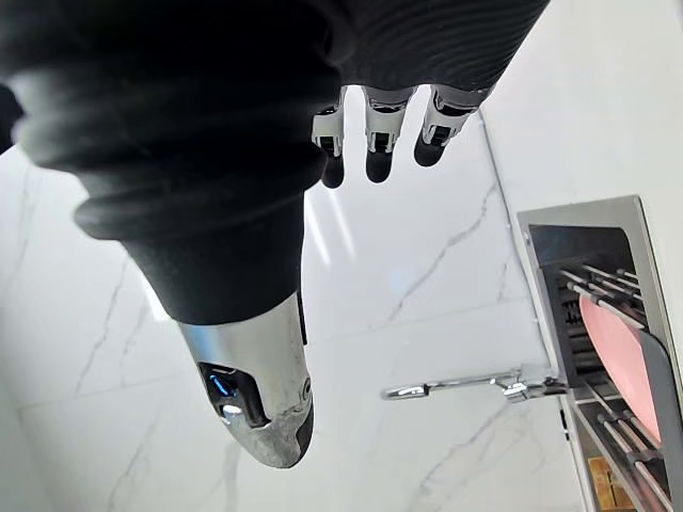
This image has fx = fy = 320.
Q: What's the z-distance of the surface at (553,416) from the camera? A rough figure will do.
A: Approximately 27 in.
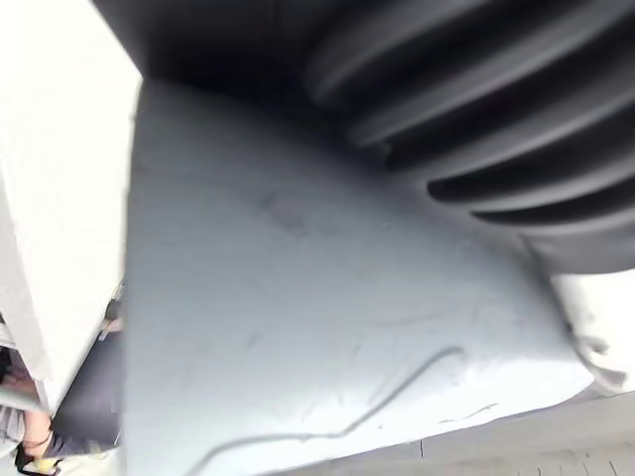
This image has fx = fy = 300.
Q: What's the z-distance of the surface at (506,315) from the camera? A rough figure will do.
A: Approximately 3 in.
